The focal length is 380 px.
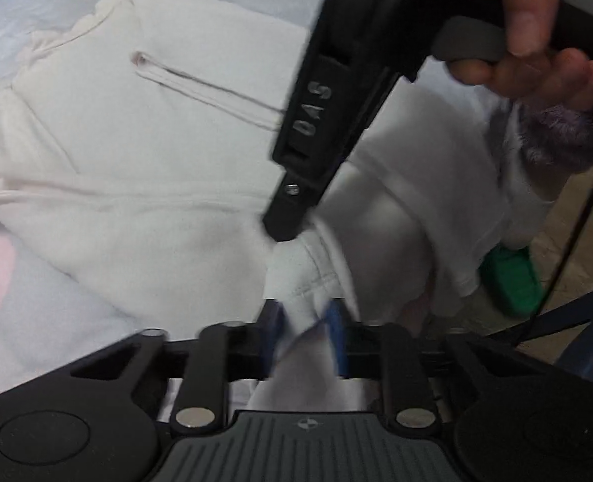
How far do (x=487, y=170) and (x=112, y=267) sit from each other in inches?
10.26

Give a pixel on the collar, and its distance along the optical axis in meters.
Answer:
[102, 13], 0.409 meters

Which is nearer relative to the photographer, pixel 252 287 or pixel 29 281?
pixel 252 287

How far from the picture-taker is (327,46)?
96 mm

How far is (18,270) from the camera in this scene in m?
0.227

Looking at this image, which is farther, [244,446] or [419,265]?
[419,265]

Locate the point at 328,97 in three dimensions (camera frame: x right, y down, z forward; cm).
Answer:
(0.9, -4.2, 10.6)

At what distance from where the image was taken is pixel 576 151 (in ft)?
0.874

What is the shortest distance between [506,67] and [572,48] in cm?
2.9

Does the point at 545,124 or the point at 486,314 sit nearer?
the point at 545,124

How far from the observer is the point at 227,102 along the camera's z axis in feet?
0.895

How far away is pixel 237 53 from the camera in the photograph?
0.297 meters

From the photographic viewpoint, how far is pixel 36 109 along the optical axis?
0.324 m

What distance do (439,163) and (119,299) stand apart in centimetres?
21.9

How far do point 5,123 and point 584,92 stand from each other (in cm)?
50.2

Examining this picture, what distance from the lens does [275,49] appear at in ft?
0.960

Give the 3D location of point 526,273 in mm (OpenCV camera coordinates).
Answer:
(433, 68, 615)

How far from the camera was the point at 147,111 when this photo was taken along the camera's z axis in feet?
0.929
